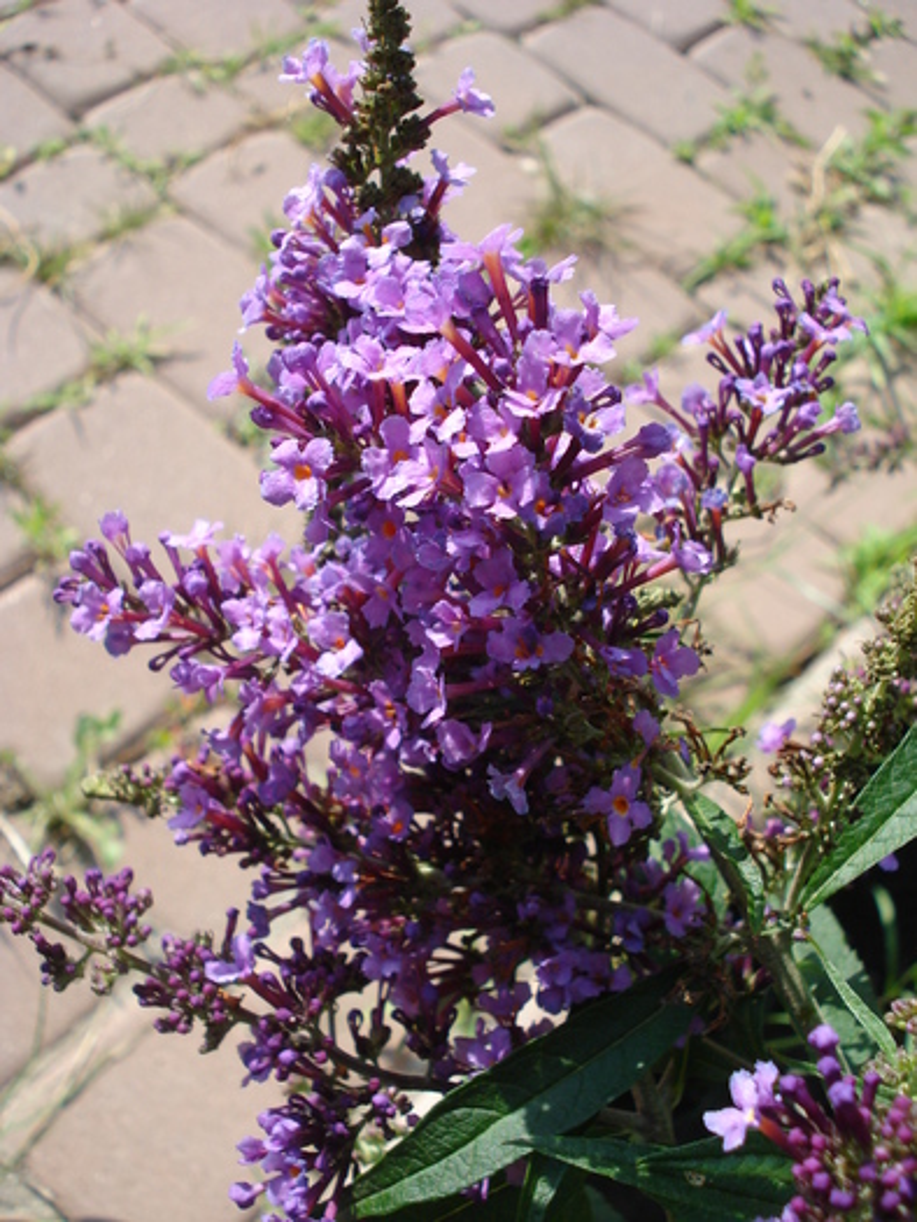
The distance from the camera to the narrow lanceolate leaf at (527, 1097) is 0.386m.
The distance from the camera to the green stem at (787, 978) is 0.407m.
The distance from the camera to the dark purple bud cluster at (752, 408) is 0.426m.
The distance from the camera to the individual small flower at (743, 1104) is 0.350m.
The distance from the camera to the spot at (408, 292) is 0.358m.
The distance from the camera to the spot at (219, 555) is 0.406m.
